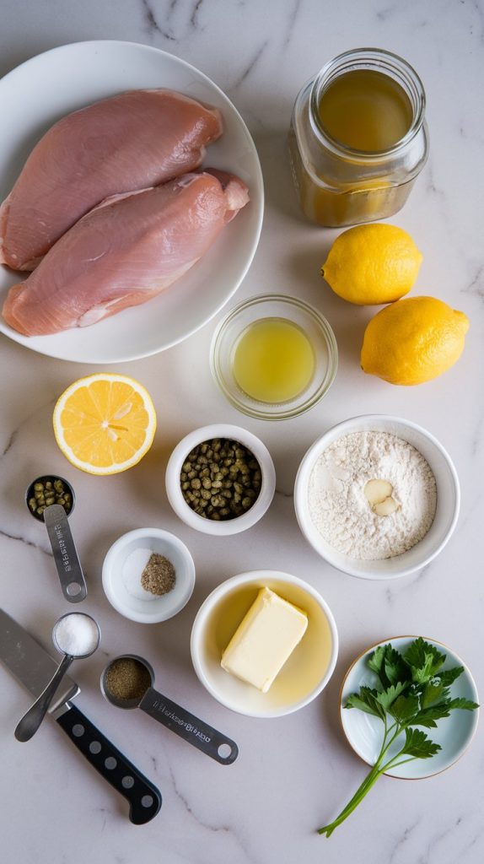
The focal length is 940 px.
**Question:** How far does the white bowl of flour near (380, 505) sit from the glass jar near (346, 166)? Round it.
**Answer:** 24 cm

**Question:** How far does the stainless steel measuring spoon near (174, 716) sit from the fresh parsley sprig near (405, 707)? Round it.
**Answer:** 17 cm

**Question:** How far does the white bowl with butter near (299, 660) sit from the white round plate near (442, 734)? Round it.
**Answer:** 13 cm

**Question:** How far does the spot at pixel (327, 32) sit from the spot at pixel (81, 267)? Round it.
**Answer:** 27 cm

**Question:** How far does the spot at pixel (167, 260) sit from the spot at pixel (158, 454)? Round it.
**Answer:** 16 cm

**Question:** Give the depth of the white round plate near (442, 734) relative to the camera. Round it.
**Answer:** 73 cm

